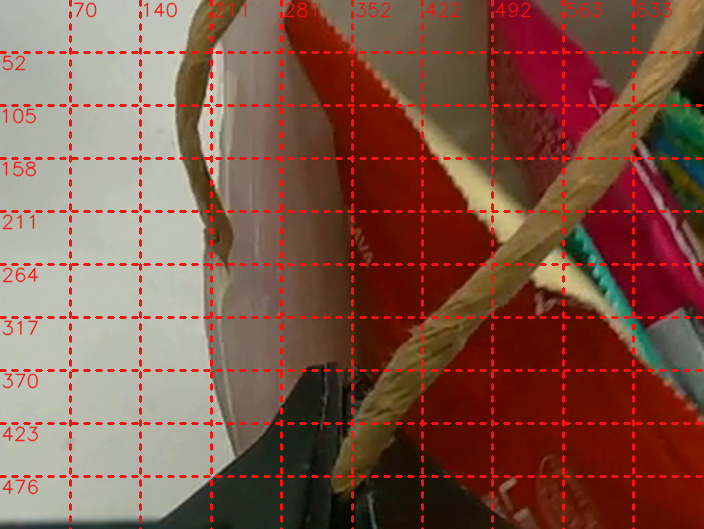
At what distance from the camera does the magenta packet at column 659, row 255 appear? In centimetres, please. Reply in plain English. The depth of the magenta packet at column 659, row 255 is 23.8cm.
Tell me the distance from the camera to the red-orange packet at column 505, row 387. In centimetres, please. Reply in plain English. The depth at the red-orange packet at column 505, row 387 is 20.2cm.
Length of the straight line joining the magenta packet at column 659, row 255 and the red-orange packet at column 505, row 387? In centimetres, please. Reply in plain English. distance from the magenta packet at column 659, row 255 to the red-orange packet at column 505, row 387 is roughly 6.8cm
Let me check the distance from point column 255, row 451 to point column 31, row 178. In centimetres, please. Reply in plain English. From point column 255, row 451 to point column 31, row 178 it is 44.6cm.
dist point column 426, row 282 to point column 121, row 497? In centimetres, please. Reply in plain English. The Euclidean distance from point column 426, row 282 to point column 121, row 497 measures 29.9cm.
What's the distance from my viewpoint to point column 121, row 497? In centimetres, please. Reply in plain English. The z-distance from the camera to point column 121, row 497 is 42.8cm.
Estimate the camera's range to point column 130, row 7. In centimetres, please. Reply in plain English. The camera sees point column 130, row 7 at a depth of 55.4cm.
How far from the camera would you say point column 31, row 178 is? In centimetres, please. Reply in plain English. The distance from the camera to point column 31, row 178 is 50.8cm.
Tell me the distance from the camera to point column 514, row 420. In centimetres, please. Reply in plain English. The range from the camera to point column 514, row 420 is 20.0cm.
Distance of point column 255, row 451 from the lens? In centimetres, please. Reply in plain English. Point column 255, row 451 sits 10.6cm from the camera.
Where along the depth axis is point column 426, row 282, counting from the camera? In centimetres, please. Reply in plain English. From the lens, point column 426, row 282 is about 18.4cm away.
